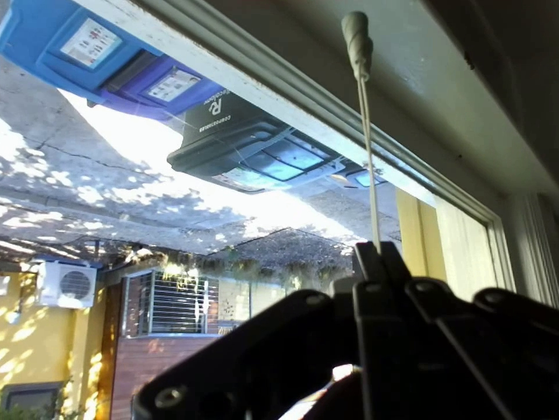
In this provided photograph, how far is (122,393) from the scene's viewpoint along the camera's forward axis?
666.4 cm

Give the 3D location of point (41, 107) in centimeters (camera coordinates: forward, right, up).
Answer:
(321.3, -172.9, 74.5)

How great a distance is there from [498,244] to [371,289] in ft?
2.14

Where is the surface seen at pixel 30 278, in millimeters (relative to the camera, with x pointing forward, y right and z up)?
(6615, -3731, -1031)

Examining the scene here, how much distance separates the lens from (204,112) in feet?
7.04

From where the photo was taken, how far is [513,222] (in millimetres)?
708

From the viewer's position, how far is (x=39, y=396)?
6045 mm

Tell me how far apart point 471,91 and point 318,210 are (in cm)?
458.9

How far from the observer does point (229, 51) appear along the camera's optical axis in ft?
0.97

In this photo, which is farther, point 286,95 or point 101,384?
point 101,384

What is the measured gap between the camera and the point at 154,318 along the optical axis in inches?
273.57

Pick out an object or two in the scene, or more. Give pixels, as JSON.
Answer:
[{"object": "cord", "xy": [370, 145]}]

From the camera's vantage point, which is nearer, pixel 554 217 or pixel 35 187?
pixel 554 217

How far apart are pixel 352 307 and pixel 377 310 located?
11 millimetres

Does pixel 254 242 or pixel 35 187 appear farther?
pixel 254 242

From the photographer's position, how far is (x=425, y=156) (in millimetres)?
494

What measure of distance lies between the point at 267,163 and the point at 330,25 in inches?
72.28

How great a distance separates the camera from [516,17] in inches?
28.14
